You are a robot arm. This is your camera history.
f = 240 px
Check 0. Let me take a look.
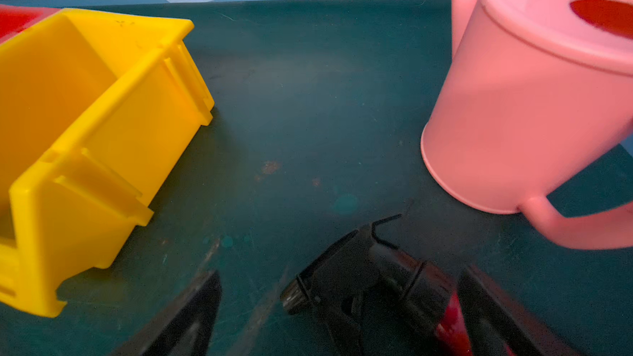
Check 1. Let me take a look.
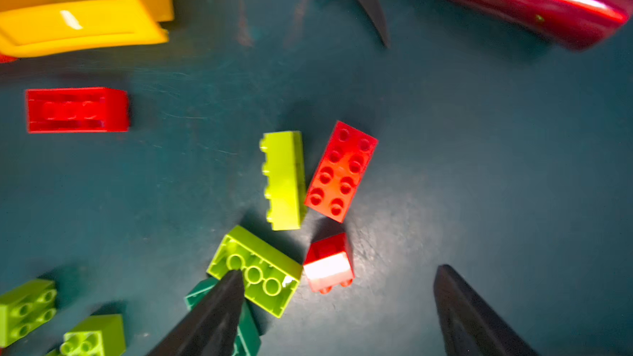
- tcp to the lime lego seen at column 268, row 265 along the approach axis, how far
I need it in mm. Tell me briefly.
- Still 68 mm.
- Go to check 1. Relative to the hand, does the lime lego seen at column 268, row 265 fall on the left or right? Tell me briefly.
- That's left.
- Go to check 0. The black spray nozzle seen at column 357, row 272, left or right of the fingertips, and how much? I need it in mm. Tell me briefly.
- Maybe 16 mm to the right.
